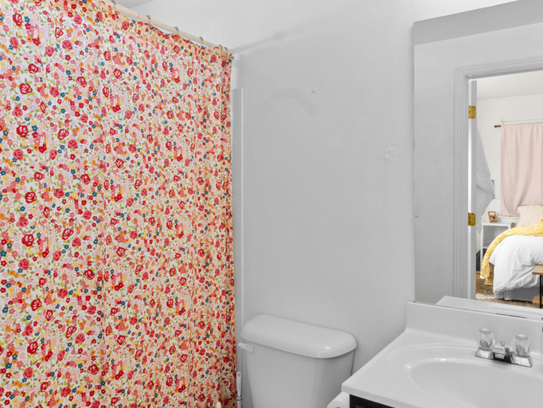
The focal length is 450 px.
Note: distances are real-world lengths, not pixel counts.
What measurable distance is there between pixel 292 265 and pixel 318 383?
49 cm

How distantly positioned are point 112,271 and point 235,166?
0.77 m

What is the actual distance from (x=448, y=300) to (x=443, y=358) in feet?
0.76

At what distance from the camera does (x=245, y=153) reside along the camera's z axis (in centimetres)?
208

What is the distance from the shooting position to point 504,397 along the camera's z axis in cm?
129

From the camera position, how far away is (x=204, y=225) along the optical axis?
1.97 m

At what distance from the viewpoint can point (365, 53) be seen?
170 centimetres

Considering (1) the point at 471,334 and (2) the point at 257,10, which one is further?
(2) the point at 257,10

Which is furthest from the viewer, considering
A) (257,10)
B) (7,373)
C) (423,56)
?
(257,10)

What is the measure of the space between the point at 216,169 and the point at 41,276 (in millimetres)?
858

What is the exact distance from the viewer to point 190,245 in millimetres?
1911

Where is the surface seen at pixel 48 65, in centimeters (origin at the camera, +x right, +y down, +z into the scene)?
(-69, -43, 140)

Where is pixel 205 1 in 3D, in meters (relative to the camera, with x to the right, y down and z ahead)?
(-0.33, -1.00, 2.21)

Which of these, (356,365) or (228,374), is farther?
(228,374)

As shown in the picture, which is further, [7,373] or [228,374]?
[228,374]

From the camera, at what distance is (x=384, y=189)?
1.68 metres

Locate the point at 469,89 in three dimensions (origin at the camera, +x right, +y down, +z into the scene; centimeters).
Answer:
(68, -39, 150)

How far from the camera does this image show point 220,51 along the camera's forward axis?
6.63 ft

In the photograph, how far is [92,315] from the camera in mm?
1546

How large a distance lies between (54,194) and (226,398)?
1272 mm

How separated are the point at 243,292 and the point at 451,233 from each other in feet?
3.28

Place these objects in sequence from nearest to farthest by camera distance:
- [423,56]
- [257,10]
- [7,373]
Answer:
[7,373] → [423,56] → [257,10]

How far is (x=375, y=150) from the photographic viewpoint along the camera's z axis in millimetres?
1691
